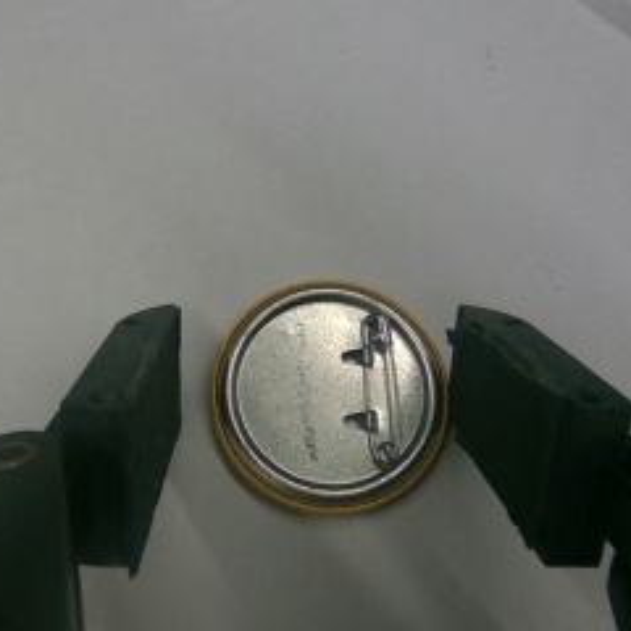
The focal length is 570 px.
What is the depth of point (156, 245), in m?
0.122
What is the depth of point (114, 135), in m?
0.132
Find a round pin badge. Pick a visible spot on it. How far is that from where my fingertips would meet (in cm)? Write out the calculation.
Where the fingertips would meet: pixel (309, 348), depth ≈ 11.2 cm
Round pin badge: pixel (329, 374), depth ≈ 11.0 cm
Forward = object depth − fingertip depth = 11.0 − 11.2 = -0.2 cm
Right of the fingertips ≈ 0.4 cm
Down from the fingertips ≈ 0.5 cm
Total distance = √(forward² + right² + down²) = √((-0.2)² + 0.4² + 0.5²) = 0.7 cm
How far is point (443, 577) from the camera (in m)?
0.099
